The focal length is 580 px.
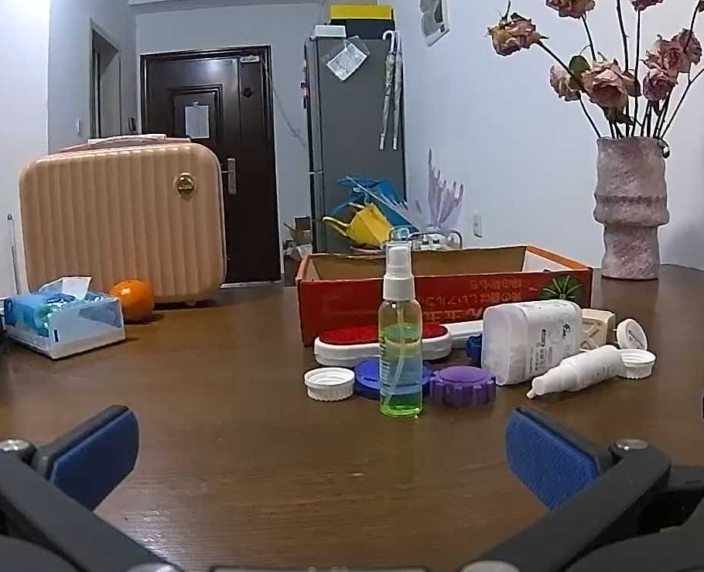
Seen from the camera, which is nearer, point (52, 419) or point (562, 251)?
point (52, 419)

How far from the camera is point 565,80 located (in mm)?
923

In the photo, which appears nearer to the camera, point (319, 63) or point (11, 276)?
point (11, 276)

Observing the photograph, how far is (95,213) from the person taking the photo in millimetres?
767

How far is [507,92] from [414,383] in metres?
1.72

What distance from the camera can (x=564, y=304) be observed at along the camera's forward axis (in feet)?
1.59

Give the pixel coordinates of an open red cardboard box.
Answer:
[443, 278]

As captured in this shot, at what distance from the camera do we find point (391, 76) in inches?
131.68

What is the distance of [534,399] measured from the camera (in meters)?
0.44

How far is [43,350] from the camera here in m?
0.57

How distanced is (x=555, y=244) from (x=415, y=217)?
1631 millimetres

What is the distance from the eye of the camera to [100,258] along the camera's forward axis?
77.9 centimetres

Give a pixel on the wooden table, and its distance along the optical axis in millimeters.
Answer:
[203,448], 377 millimeters

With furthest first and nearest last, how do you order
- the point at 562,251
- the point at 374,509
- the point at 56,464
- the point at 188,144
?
1. the point at 562,251
2. the point at 188,144
3. the point at 374,509
4. the point at 56,464

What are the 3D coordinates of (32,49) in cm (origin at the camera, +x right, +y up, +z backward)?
(-169.9, 125.5, -255.9)

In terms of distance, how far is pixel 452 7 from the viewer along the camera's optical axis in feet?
7.56

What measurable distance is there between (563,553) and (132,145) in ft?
2.83

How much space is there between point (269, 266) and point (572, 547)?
5.21 meters

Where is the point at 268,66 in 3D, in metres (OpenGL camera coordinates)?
(-0.737, 1.974, -4.904)
